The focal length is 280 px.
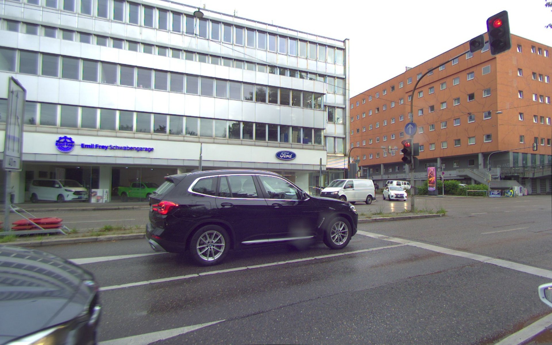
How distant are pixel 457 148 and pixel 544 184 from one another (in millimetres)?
17352

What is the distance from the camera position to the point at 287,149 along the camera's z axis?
27.2 meters

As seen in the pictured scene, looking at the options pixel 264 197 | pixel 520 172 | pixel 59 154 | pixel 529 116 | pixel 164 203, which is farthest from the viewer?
pixel 529 116

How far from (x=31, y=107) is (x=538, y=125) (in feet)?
249

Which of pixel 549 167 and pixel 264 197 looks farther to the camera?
pixel 549 167

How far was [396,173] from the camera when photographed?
69307 mm

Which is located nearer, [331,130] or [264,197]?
[264,197]

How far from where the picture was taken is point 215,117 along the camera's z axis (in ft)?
82.3

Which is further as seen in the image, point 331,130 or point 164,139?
point 331,130

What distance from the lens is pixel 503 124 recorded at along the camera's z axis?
5000 cm

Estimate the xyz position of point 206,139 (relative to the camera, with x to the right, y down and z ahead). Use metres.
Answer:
(-6.19, -2.91, 24.55)

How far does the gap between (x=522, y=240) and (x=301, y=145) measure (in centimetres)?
2169

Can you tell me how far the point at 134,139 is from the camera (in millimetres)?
22432

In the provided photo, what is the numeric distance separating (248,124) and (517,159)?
51775mm

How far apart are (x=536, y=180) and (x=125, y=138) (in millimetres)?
68278

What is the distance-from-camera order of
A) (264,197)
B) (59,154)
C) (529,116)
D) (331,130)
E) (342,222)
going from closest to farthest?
(264,197)
(342,222)
(59,154)
(331,130)
(529,116)

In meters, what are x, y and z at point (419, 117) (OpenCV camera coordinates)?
(31.75, -12.40, 63.55)

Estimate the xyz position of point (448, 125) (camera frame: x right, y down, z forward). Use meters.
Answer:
(34.36, -9.49, 57.12)

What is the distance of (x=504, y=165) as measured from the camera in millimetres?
50458

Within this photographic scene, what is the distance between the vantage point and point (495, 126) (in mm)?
49161

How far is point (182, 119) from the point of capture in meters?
24.1

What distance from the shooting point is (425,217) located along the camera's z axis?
37.1 feet

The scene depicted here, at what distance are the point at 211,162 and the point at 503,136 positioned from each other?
52.3 m
